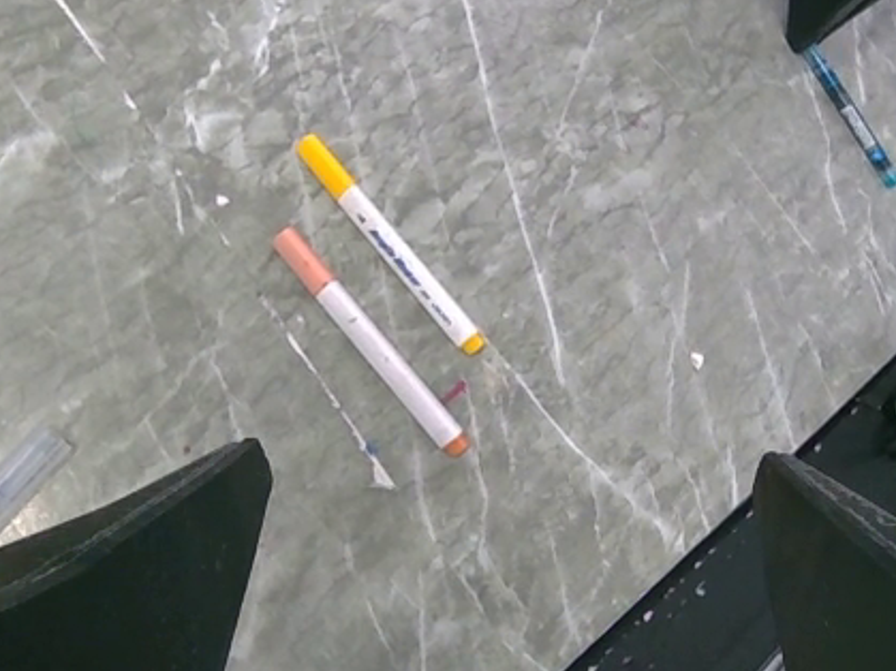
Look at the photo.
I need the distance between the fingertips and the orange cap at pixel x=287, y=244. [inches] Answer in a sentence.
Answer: The orange cap at pixel x=287, y=244 lies roughly 9.7 in from the fingertips.
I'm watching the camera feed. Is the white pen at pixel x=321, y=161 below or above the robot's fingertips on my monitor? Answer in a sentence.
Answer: The white pen at pixel x=321, y=161 appears above the robot's fingertips in the photo.
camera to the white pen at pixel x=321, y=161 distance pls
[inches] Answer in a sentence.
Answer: Along the camera's viewing axis, the white pen at pixel x=321, y=161 is 14.8 in out.
